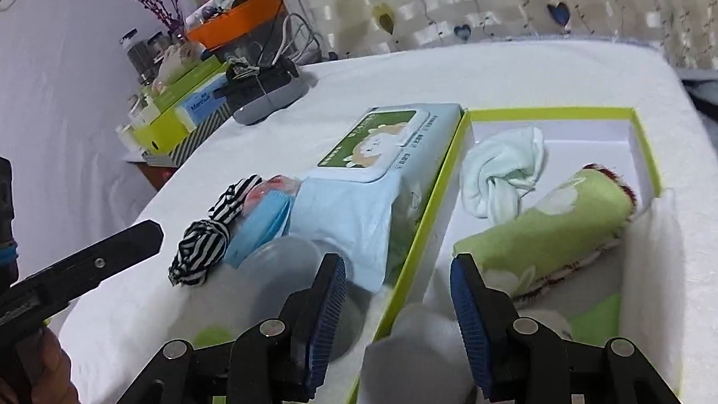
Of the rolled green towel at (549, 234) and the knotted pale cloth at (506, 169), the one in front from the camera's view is the rolled green towel.
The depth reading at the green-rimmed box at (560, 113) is 9.9 inches.
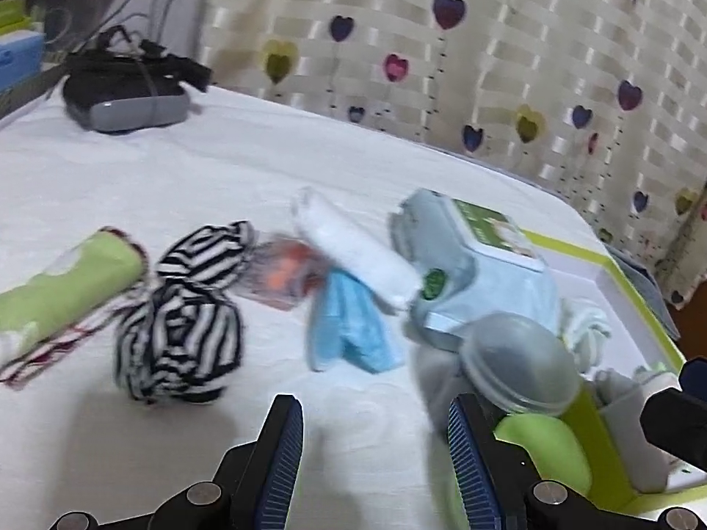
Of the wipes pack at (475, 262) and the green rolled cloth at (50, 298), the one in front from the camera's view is the green rolled cloth.
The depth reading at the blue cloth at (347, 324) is 9.4 inches.
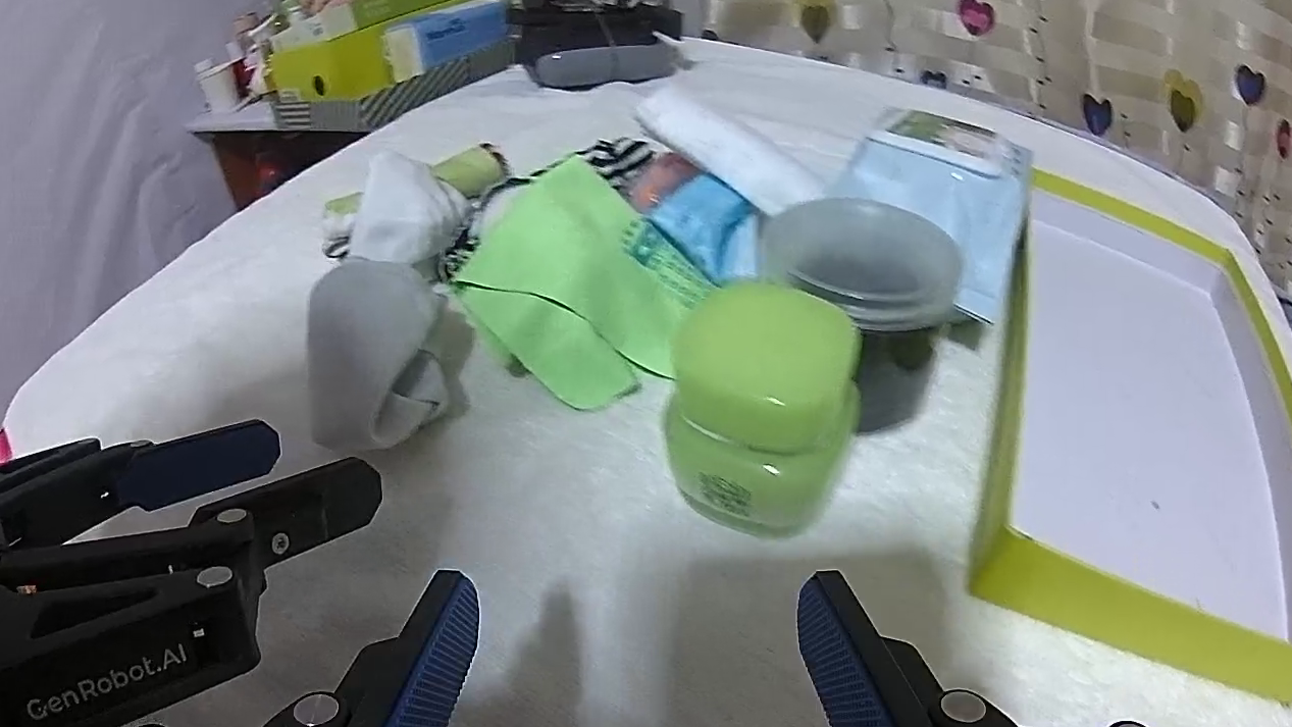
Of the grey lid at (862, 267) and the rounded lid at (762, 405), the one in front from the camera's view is the rounded lid.
